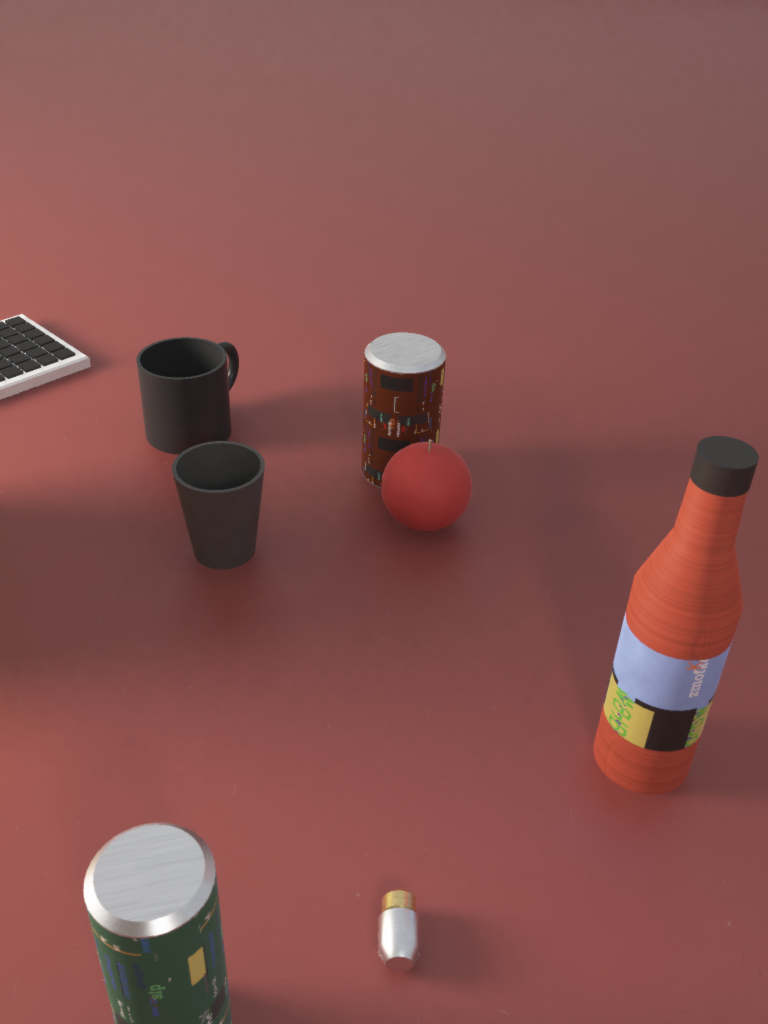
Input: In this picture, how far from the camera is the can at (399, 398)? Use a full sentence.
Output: Along the camera's viewing axis, the can at (399, 398) is 32 inches out.
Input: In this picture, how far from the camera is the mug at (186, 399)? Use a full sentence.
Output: Along the camera's viewing axis, the mug at (186, 399) is 34 inches out.
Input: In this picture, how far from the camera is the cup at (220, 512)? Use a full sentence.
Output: Along the camera's viewing axis, the cup at (220, 512) is 29 inches out.
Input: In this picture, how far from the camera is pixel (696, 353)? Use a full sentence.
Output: Along the camera's viewing axis, pixel (696, 353) is 43 inches out.
